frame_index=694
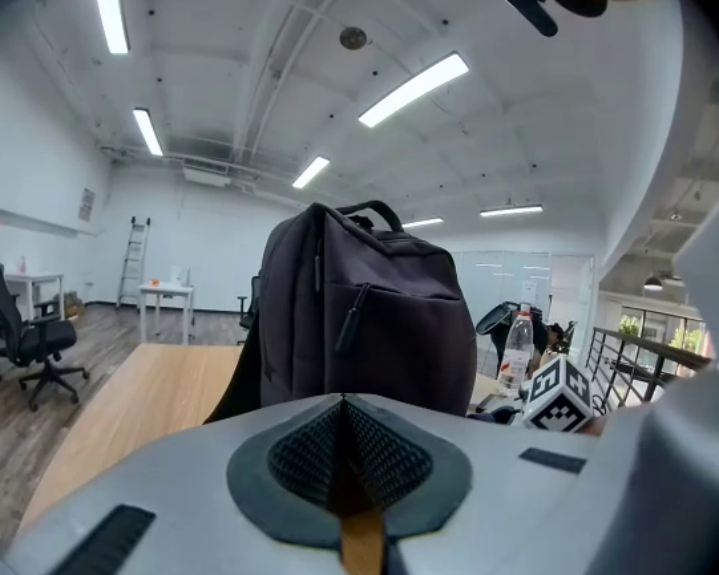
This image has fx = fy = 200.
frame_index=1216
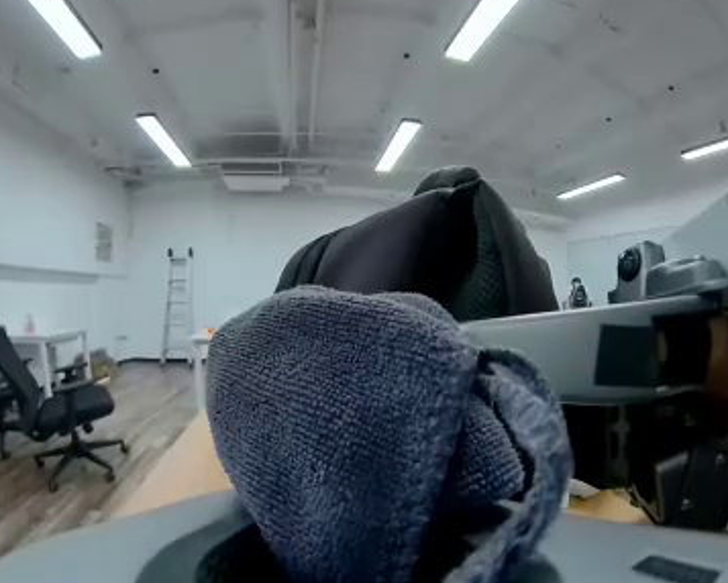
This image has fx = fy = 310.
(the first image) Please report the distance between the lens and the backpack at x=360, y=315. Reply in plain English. The image puts the backpack at x=360, y=315 at a depth of 0.16 metres.
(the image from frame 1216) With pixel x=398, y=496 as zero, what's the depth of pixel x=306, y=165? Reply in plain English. The camera's distance to pixel x=306, y=165 is greater than its distance to pixel x=398, y=496 by 4.38 metres.
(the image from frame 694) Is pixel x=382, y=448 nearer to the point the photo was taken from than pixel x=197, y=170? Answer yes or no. yes
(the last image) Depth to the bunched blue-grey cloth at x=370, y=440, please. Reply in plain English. The bunched blue-grey cloth at x=370, y=440 lies at roughly 0.07 metres from the camera.
